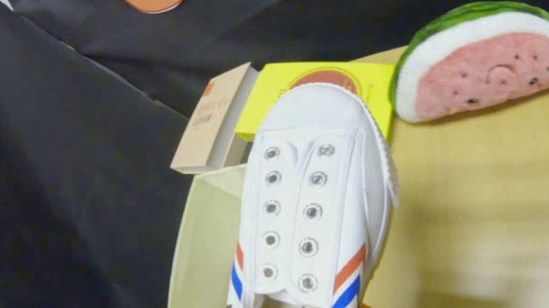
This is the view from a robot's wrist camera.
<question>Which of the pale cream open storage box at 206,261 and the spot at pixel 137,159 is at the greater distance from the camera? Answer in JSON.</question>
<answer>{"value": "spot at pixel 137,159"}</answer>
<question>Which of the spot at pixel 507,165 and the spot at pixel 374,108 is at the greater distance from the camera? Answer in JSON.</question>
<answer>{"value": "spot at pixel 374,108"}</answer>
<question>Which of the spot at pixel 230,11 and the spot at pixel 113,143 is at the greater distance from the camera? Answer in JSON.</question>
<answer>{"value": "spot at pixel 113,143"}</answer>
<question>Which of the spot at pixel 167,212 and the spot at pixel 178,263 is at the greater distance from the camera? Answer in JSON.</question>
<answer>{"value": "spot at pixel 167,212"}</answer>
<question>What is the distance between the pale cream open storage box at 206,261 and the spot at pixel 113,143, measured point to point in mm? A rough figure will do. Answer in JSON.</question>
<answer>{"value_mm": 664}</answer>
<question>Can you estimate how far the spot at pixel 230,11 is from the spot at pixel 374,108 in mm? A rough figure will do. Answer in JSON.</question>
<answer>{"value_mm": 429}</answer>
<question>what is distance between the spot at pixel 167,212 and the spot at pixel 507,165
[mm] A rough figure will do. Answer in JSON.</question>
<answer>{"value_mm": 985}</answer>
